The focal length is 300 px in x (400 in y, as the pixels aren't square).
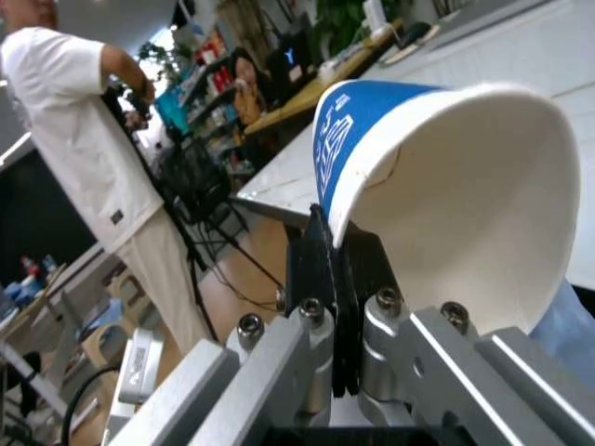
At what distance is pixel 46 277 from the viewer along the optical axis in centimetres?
252.5

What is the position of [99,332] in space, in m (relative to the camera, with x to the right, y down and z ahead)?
(-1.377, 0.573, 2.086)

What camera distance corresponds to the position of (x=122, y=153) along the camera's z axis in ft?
3.82

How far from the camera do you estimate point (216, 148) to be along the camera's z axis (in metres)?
3.75

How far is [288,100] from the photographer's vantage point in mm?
1959

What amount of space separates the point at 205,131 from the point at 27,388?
255.8cm

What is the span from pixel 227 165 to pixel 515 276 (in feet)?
11.89

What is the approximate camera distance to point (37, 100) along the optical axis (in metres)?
1.02

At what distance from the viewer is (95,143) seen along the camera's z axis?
3.664 ft

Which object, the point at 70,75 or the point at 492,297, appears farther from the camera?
the point at 70,75

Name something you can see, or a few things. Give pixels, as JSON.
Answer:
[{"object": "cup", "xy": [446, 186]}]

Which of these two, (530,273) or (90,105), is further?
(90,105)

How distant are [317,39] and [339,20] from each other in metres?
0.36

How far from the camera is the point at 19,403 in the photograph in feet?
7.51

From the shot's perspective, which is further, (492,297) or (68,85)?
(68,85)

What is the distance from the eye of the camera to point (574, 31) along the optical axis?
0.42 metres

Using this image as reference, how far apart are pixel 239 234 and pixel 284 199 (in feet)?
8.59

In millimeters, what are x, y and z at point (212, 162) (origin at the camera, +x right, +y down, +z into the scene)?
(-986, -546, 3579)
